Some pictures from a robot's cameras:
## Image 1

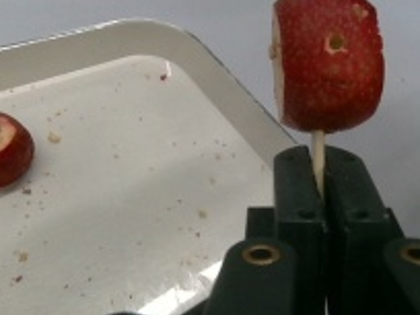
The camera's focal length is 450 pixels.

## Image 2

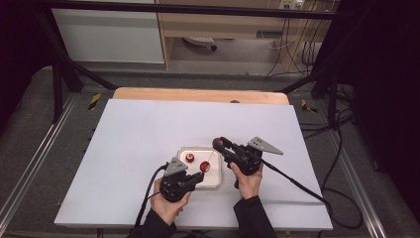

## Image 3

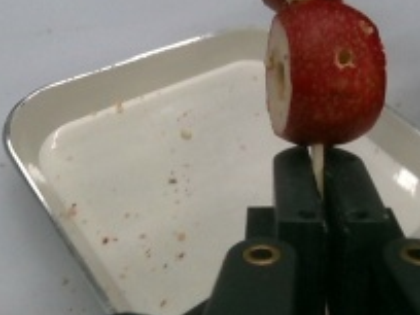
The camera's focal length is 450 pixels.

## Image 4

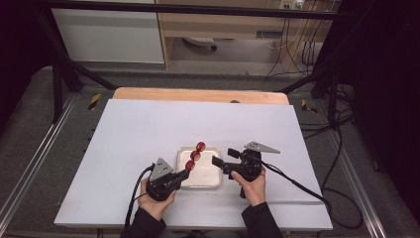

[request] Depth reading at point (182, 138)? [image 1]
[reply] about 20.9 cm
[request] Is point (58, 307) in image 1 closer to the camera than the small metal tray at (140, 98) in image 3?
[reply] yes
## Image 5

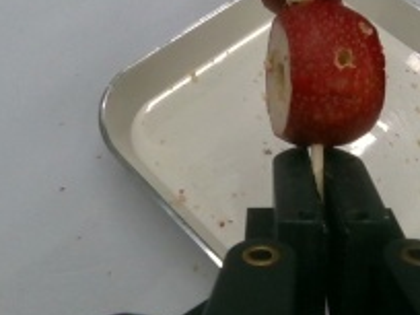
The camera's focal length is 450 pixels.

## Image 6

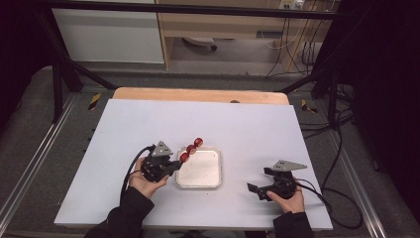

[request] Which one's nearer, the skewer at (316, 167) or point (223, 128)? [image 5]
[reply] the skewer at (316, 167)
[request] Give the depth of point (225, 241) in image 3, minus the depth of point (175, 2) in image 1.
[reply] -10.9 cm
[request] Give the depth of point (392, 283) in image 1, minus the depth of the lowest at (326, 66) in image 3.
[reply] -2.1 cm
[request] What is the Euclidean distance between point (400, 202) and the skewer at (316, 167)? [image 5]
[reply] about 9.4 cm
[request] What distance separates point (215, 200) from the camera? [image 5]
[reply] about 17.4 cm
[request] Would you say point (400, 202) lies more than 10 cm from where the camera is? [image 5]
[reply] yes
